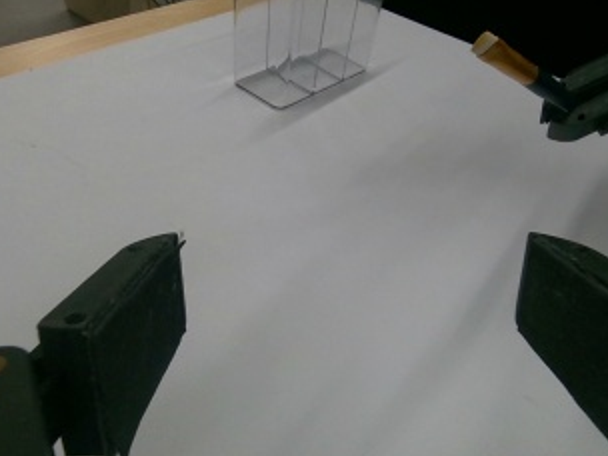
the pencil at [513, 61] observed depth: 0.140 m
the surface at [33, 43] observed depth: 0.427 m
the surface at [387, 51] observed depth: 0.470 m
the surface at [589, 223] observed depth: 0.305 m
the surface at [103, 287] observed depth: 0.071 m
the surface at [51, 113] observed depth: 0.321 m
